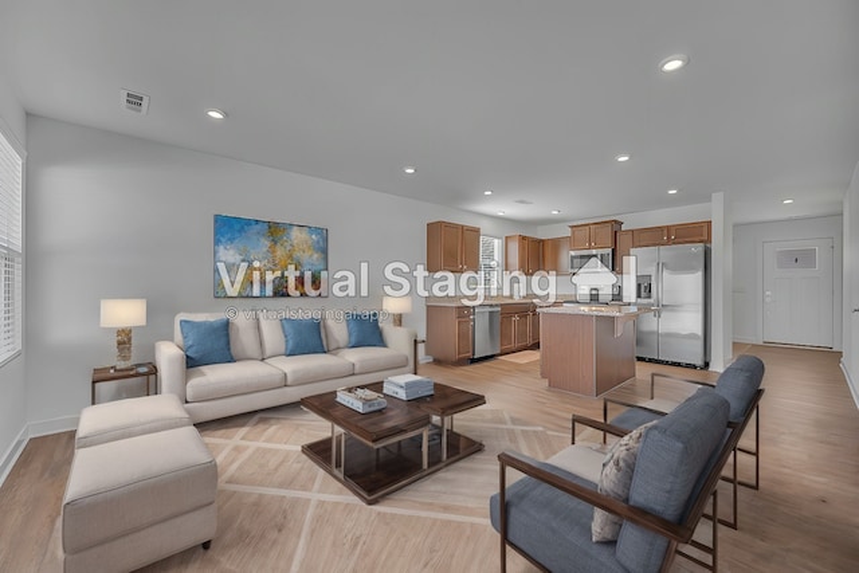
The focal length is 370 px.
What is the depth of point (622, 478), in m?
1.188
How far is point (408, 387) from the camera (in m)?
2.725
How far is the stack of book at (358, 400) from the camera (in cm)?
249.2
